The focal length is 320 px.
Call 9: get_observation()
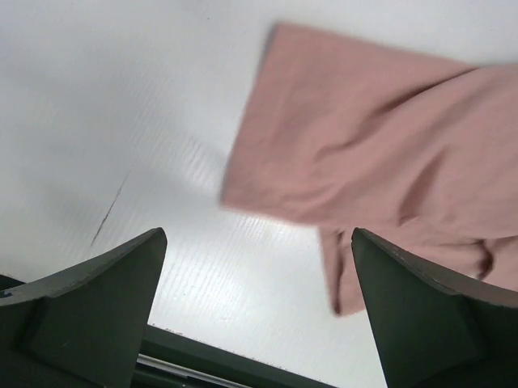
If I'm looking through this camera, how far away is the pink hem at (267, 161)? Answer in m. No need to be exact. 0.26
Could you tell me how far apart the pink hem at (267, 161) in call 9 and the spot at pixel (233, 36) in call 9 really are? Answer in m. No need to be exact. 0.10
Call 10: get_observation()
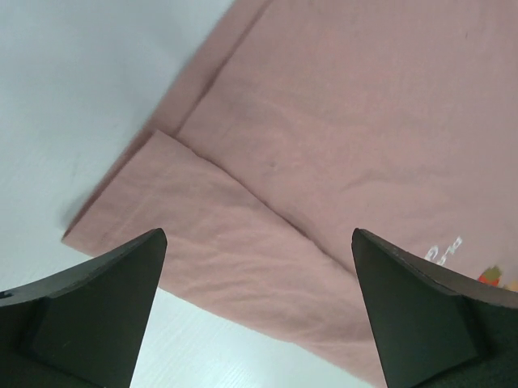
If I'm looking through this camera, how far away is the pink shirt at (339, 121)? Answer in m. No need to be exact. 0.25
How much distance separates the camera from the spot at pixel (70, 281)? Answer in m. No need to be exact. 0.09
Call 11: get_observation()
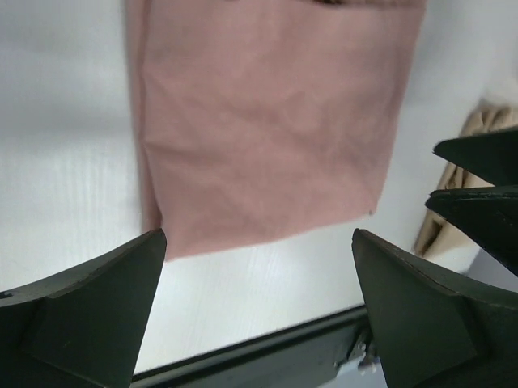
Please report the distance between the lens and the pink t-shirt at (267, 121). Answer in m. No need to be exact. 0.24
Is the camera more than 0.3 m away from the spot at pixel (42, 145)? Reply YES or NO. NO
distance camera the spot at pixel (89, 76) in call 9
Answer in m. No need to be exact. 0.22
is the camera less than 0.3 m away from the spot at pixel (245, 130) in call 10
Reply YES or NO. YES
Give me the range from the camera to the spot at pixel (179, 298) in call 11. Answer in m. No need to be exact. 0.28
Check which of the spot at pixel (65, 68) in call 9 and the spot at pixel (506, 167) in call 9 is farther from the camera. spot at pixel (506, 167) in call 9
